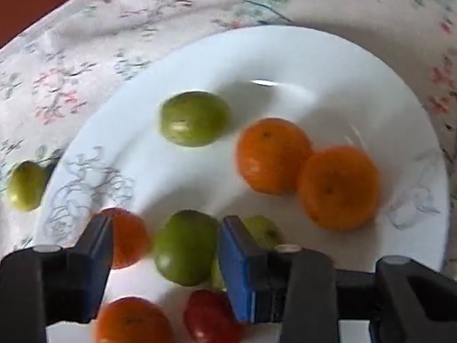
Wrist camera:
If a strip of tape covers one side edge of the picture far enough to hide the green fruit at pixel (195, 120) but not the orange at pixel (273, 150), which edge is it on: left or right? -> left
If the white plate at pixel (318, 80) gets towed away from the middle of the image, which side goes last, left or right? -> left
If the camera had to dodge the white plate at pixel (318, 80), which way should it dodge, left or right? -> left
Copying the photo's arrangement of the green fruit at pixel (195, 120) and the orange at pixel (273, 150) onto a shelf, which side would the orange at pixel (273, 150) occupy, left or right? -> right
